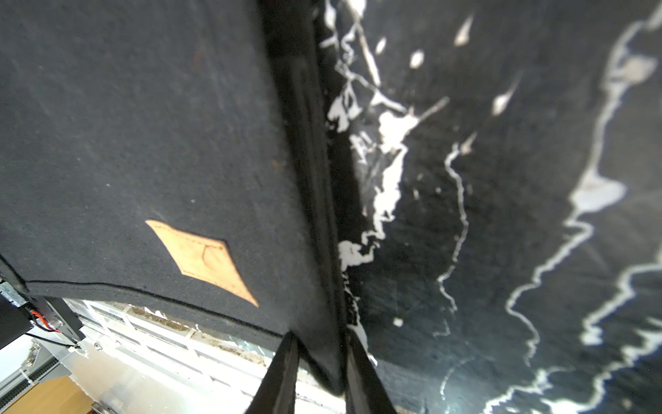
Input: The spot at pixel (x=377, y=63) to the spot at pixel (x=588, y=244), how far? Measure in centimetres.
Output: 5.9 cm
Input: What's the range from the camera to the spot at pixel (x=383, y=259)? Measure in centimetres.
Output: 7.2 cm
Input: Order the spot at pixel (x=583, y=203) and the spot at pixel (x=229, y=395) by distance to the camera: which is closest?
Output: the spot at pixel (x=583, y=203)
